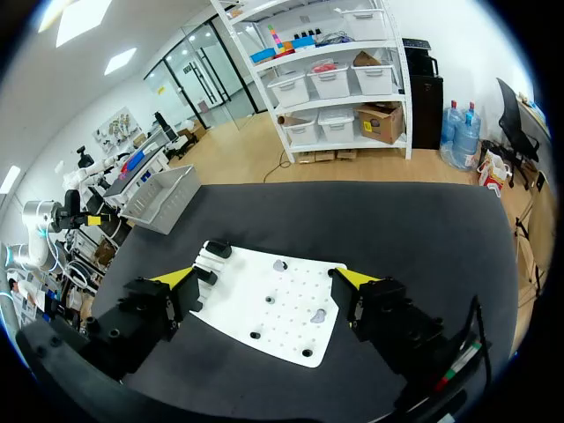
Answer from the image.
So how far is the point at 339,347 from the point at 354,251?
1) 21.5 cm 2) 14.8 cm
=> 2)
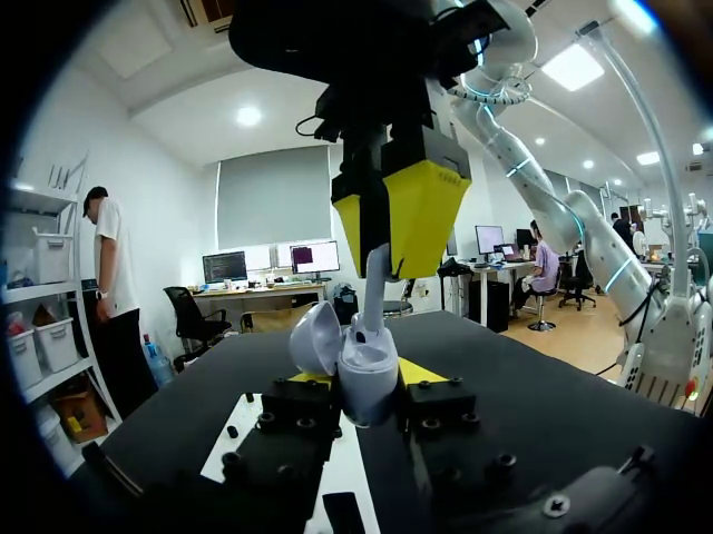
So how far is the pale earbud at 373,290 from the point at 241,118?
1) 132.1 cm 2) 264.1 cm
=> 2)
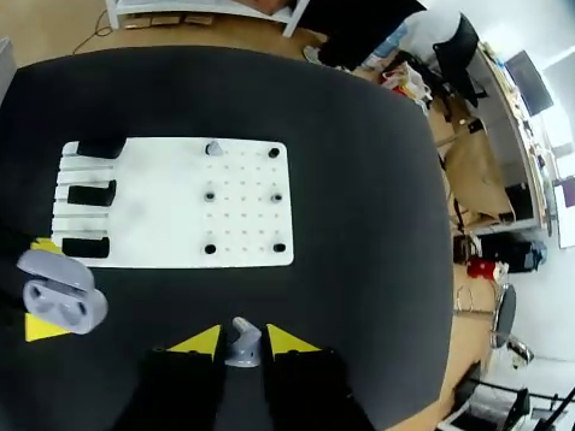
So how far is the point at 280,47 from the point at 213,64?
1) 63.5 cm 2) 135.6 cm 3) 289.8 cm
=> 2)
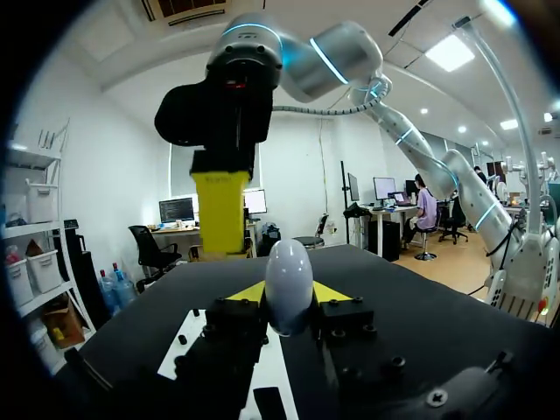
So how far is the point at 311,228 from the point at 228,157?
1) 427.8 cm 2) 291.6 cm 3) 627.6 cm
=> 2)
